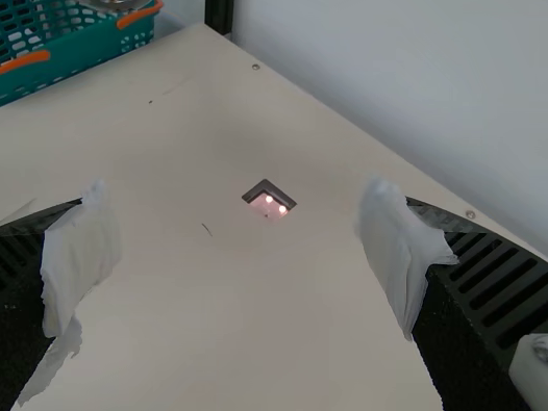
The camera sees the spot at pixel (157,189) at a depth of 56.0 centimeters.
Of the two, the spot at pixel (380,369) and the spot at pixel (385,155), the farther is the spot at pixel (385,155).
Of the two, the spot at pixel (494,220) and the spot at pixel (230,332), the farther is the spot at pixel (494,220).
Along the camera's viewing axis, the spot at pixel (519,205) is 61.8 centimeters out.
The z-distance from the camera to the spot at pixel (388,113) is 68.8 centimeters.
The straight-line distance between the spot at pixel (380,369) and the spot at pixel (494,220) is 34.1 centimeters.
The real-world distance between the spot at pixel (388,113) and the spot at pixel (157,189) is approximately 39.5 centimeters.
